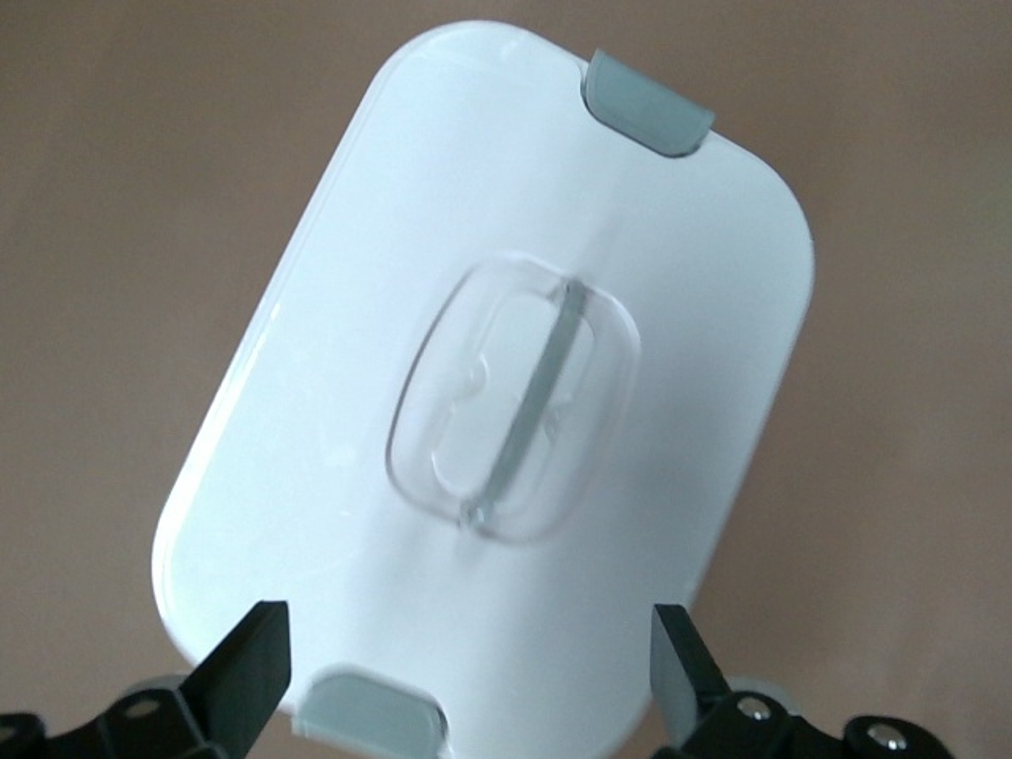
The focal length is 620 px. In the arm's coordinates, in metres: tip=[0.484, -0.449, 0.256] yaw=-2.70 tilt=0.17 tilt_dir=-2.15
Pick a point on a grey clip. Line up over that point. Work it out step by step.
Grey clip: pixel (623, 98)
Where the gripper would land: (451, 523)
Offset right in the picture ~ 0.083 m
Offset up in the picture ~ 0.197 m
Picture right, in the arm's axes = (cos(yaw), sin(yaw)) = (cos(-2.70), sin(-2.70)) = (-0.904, -0.427)
Picture up, in the arm's axes = (-sin(yaw), cos(yaw)) = (0.427, -0.904)
Move = offset right * picture right + offset up * picture up = 0.083 * (-0.904, -0.427) + 0.197 * (0.427, -0.904) = (0.009, -0.214) m
New position = tip + move = (0.484, -0.449) + (0.009, -0.214) = (0.493, -0.663) m
Length of the move = sqrt(0.009**2 + (-0.214)**2) = 0.214 m
Lined up already (within 0.02 m)? 0.214 >= 0.02, so no
